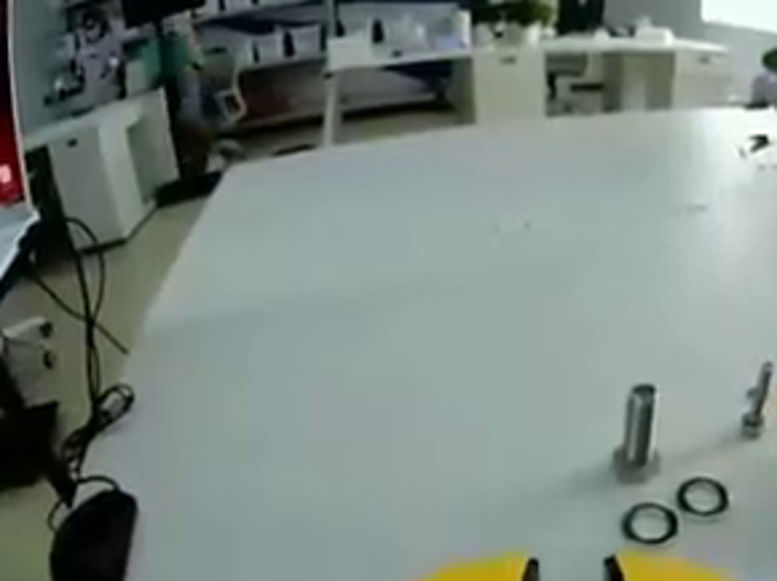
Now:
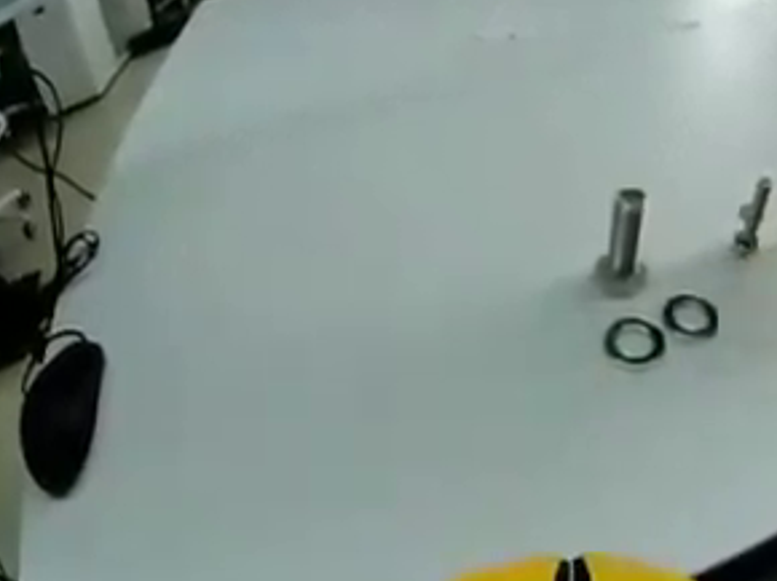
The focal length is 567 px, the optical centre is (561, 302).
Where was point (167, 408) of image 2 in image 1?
[198, 565]
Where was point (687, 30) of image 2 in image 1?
[693, 214]
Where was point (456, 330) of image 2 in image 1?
[480, 515]
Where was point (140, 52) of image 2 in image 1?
[167, 202]
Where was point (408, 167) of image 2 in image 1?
[432, 357]
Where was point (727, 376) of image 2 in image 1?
[738, 551]
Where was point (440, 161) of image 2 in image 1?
[463, 353]
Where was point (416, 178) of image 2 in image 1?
[440, 368]
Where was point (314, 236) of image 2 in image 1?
[344, 419]
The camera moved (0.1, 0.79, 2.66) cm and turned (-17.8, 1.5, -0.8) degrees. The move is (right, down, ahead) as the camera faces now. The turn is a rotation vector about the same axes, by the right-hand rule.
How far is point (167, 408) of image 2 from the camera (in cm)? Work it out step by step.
In image 1: (198, 565)
Lens distortion: too large to triangulate
Estimated depth ≈ 28.3 cm
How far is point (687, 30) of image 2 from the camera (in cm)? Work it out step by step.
In image 1: (693, 214)
Lens distortion: too large to triangulate
Estimated depth ≈ 65.7 cm
